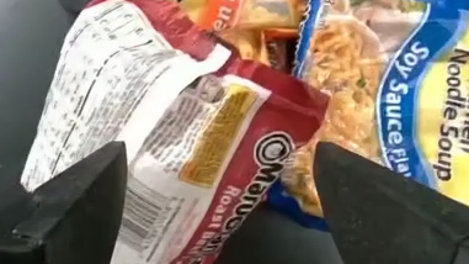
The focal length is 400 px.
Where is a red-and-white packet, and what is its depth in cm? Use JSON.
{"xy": [211, 116], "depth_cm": 14.2}
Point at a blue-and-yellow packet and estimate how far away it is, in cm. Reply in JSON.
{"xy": [412, 58], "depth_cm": 20.1}
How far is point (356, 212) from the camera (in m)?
0.084
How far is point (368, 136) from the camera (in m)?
0.192
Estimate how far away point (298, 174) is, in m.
0.191
